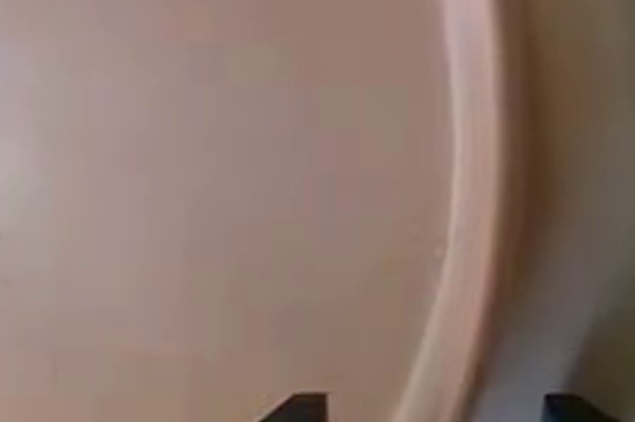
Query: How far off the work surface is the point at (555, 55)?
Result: 0.000 metres
